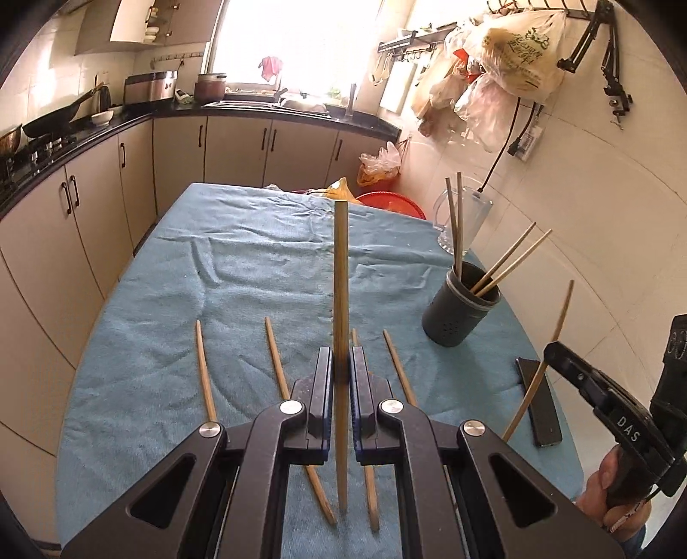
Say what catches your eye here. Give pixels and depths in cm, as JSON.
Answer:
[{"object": "dark grey round plastic holder", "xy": [462, 308], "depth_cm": 31.1}]

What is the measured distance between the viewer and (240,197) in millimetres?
510

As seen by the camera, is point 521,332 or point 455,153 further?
point 455,153

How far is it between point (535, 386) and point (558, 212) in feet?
1.79

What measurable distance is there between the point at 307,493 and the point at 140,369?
0.677 ft

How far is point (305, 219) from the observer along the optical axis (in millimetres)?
510

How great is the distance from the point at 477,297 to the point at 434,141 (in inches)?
38.62

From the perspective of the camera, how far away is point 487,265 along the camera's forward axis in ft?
2.31

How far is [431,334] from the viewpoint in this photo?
1.179 feet

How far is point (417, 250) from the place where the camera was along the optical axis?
20.93 inches

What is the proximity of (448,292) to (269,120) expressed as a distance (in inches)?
52.81

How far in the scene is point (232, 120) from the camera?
1.13 meters

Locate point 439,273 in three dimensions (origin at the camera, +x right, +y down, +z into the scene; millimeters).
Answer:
(193, -25, 494)

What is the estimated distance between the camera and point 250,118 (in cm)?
114.5

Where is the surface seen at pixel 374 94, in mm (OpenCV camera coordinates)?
(238, -1361, 1511)

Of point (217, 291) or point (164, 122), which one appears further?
point (164, 122)

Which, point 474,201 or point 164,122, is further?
point 164,122

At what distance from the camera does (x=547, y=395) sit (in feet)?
1.03
